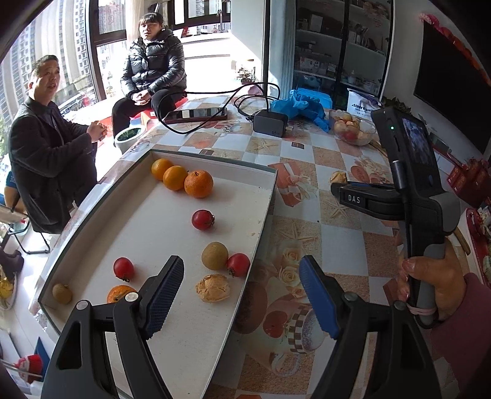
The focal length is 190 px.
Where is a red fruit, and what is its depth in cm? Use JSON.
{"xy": [202, 220], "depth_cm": 20.0}
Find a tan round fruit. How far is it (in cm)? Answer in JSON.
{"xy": [215, 256], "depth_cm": 17.0}
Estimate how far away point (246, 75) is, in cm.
106.6
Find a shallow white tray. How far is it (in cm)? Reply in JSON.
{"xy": [172, 233], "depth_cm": 21.0}
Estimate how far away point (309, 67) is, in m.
1.32
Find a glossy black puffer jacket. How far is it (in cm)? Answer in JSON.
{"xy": [153, 61], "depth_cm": 88.6}
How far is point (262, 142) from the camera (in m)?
0.35
